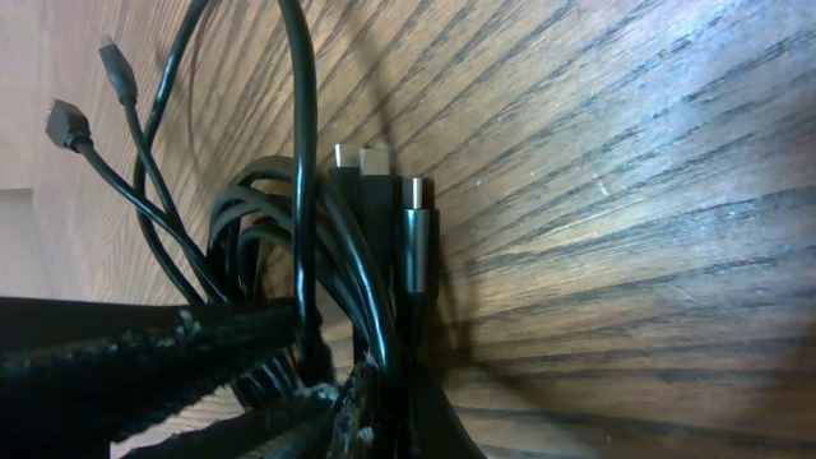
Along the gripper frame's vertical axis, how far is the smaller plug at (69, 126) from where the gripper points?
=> up 3.9 centimeters
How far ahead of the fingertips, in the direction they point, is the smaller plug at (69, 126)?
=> about 9.5 centimeters
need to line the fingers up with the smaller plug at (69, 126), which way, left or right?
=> left
